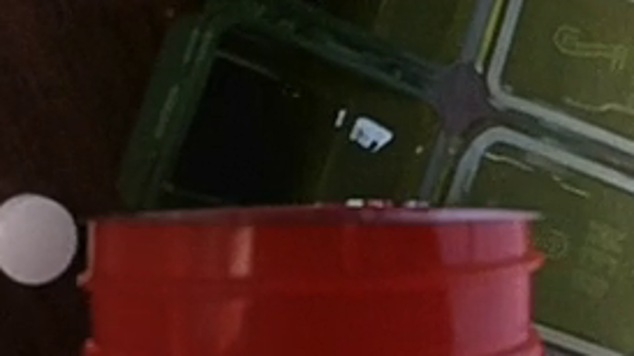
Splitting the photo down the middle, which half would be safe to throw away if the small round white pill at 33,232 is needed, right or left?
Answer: right
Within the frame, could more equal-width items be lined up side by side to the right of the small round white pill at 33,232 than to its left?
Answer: yes
